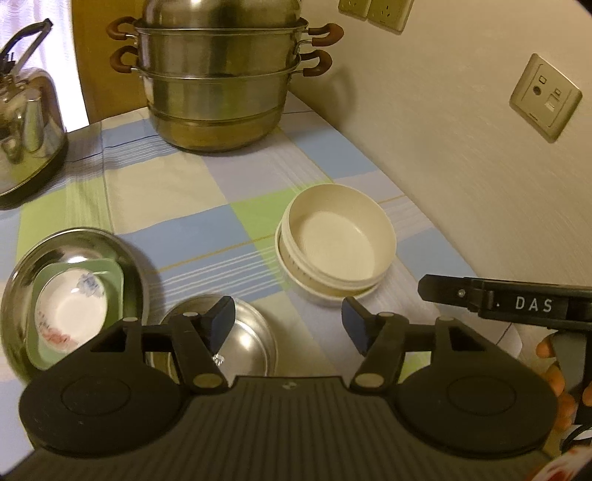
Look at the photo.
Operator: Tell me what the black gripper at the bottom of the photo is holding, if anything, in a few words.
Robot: Nothing; its jaws are empty.
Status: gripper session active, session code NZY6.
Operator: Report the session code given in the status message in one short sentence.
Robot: The session code is NZY6.
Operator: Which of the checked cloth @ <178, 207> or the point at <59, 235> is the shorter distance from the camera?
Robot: The point at <59, 235>.
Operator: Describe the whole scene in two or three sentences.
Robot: A table with a checked pastel cloth stands against a plain wall, with a stacked metal pot and a shiny kettle at the back. Metal, white and flower-patterned bowls sit on the table nearer the camera. A black gripper reaches in from the bottom, and a hand at the right grips a dark device marked DAS.
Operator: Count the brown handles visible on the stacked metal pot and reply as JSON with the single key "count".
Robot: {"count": 4}
